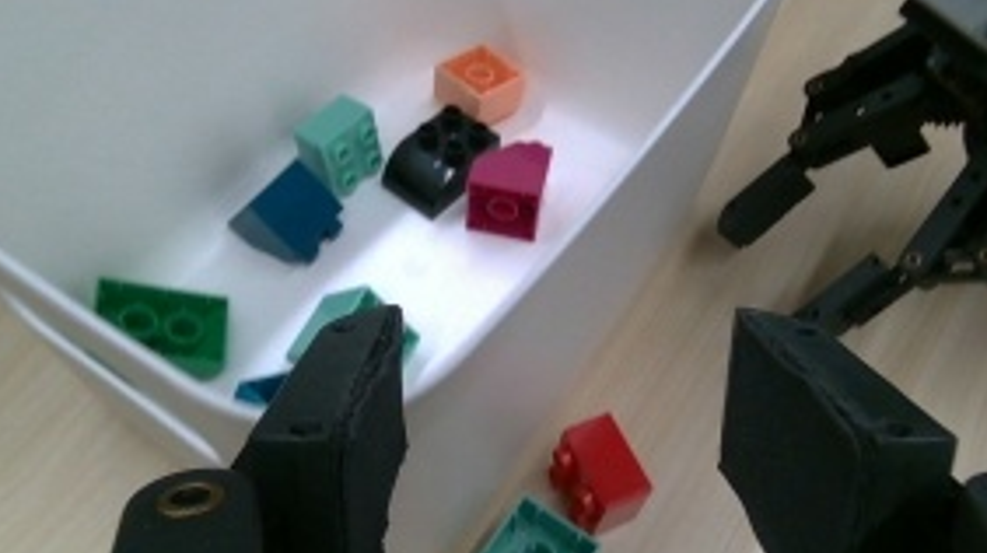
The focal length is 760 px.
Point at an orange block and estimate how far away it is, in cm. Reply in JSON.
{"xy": [481, 82], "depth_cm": 36.2}
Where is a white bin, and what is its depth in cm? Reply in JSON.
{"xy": [75, 89], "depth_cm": 24.4}
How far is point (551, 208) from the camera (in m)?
0.35
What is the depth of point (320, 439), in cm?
7.5
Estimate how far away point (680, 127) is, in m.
0.20
